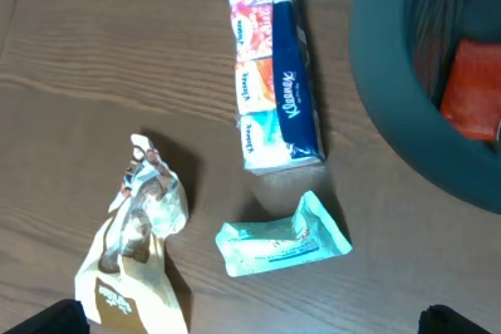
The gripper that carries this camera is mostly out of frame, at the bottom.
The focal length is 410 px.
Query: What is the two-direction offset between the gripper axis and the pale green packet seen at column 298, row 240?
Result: Move 4.1 cm to the right and 13.8 cm down.
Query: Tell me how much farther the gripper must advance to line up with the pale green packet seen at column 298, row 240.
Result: 23.5 cm.
